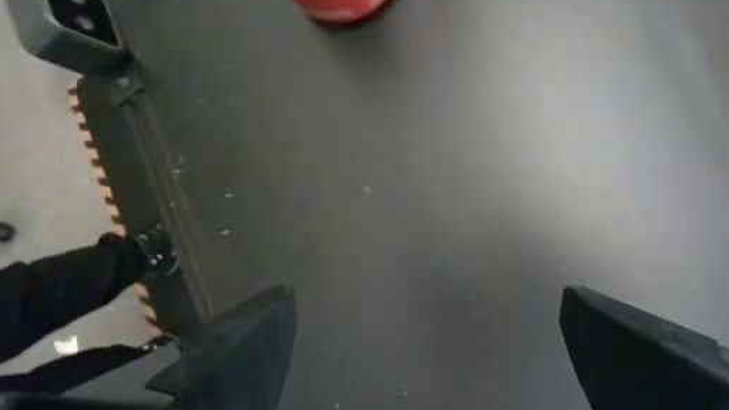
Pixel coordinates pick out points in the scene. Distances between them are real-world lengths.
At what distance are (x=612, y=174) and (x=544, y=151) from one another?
0.103 ft

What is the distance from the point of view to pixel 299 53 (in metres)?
0.258

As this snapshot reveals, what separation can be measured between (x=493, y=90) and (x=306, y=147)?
3.98 inches

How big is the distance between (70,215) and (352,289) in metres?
1.465

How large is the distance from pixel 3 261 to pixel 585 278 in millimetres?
1802

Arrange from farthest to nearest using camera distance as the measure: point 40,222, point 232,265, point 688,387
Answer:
point 40,222 > point 232,265 > point 688,387

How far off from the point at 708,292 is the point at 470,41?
155mm

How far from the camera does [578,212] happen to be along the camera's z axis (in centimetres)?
20.5

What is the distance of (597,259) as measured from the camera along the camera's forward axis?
20.1cm

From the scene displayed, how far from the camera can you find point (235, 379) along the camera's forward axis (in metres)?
0.074

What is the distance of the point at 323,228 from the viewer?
0.246m

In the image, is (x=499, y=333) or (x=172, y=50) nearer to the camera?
(x=499, y=333)

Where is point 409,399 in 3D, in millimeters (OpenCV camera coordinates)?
(22, 97, 225)

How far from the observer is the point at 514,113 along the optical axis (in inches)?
8.58

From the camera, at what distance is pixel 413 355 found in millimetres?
226

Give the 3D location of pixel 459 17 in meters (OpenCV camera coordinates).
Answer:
(0.047, -0.093, 0.230)

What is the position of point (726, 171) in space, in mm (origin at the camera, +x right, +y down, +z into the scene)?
(153, -14, 187)

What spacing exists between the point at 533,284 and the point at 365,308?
84 mm

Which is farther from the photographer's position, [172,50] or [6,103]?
[6,103]

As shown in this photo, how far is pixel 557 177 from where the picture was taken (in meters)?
0.209

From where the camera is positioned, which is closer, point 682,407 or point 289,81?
point 682,407

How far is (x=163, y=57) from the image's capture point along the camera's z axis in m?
0.289

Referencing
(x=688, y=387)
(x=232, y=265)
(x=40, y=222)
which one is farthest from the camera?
(x=40, y=222)
